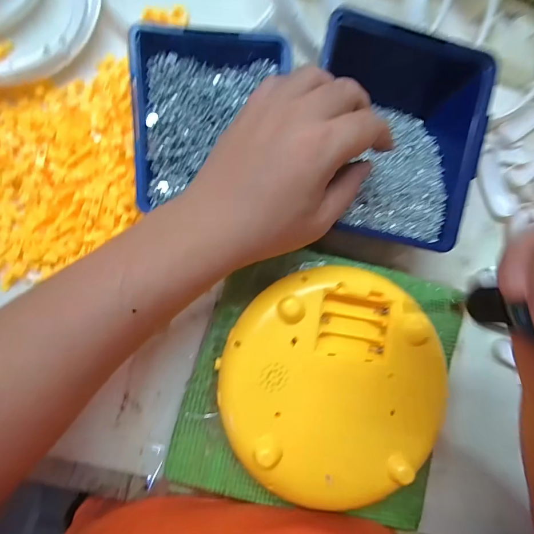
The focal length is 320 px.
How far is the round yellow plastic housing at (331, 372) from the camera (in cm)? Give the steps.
Edges: (331, 264), (331, 510)
True size ~ 19.6 cm
Size in pixels = 510 - 264 = 246 px
Distance = focal length * true size / size in pixels = 320 * 19.6 / 246 = 25.5 cm
